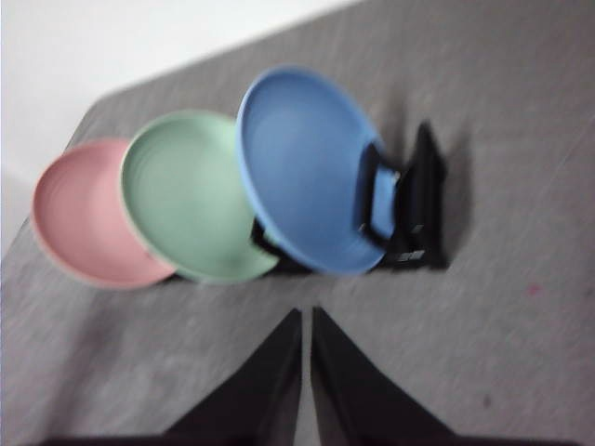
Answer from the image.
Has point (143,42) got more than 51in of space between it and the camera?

No

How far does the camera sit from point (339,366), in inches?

3.4in

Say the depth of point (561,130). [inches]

15.7in

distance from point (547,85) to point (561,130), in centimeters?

6.3cm

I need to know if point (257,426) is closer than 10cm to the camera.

Yes

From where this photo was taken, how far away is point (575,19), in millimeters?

456mm

